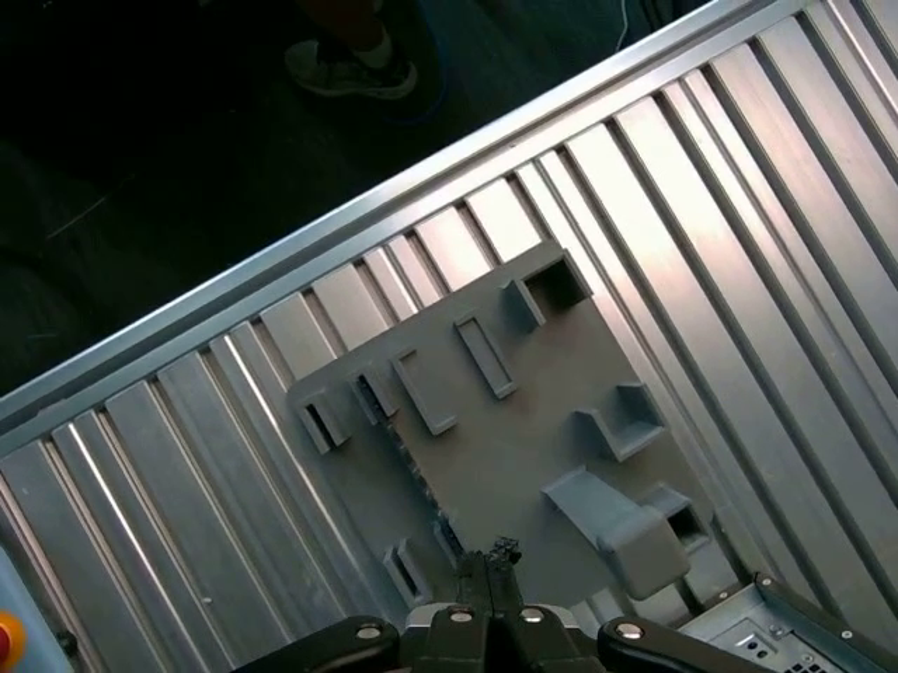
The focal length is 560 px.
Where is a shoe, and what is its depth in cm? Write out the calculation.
Position in the image: (326, 69)
Edges: (286, 65), (416, 72)
Span in the image = sqrt((416 - 286)^2 + (72 - 65)^2) = 130 px
Real span ≈ 28.2 cm
Depth = focal length * real span / span in the image = 560 * 28.2 / 130 = 121.5 cm
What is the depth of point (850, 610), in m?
0.37
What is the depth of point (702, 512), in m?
0.37
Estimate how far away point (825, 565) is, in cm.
37.1
